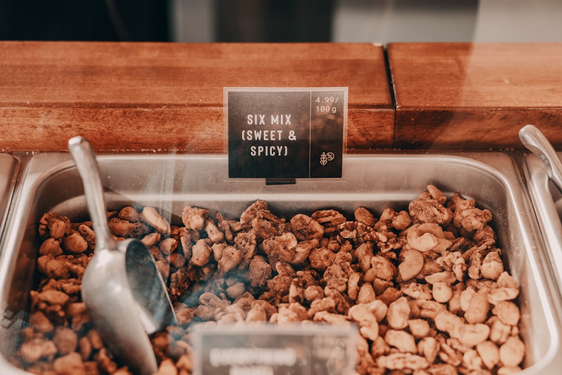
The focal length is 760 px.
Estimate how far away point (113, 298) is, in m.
0.48
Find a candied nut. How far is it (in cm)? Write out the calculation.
Location: (402, 361)
Edge pixels: (376, 361), (429, 364)
Apparent size = sqrt((429 - 376)^2 + (364 - 361)^2) = 53 px
True size: about 3.3 cm
Distance from the camera = focal length * true size / apparent size = 760 * 3.3 / 53 = 47.3 cm
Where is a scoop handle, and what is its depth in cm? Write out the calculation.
Location: (92, 189)
Edge pixels: (78, 136), (108, 247)
Apparent size = sqrt((108 - 78)^2 + (247 - 136)^2) = 115 px
True size: about 7.1 cm
Distance from the camera = focal length * true size / apparent size = 760 * 7.1 / 115 = 46.9 cm
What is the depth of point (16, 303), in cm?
50.0
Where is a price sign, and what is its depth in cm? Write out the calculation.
Location: (286, 131)
Edge pixels: (226, 134), (345, 130)
Apparent size = sqrt((345 - 226)^2 + (134 - 130)^2) = 119 px
True size: about 8.2 cm
Distance from the camera = focal length * true size / apparent size = 760 * 8.2 / 119 = 52.4 cm
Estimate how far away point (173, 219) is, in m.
0.59
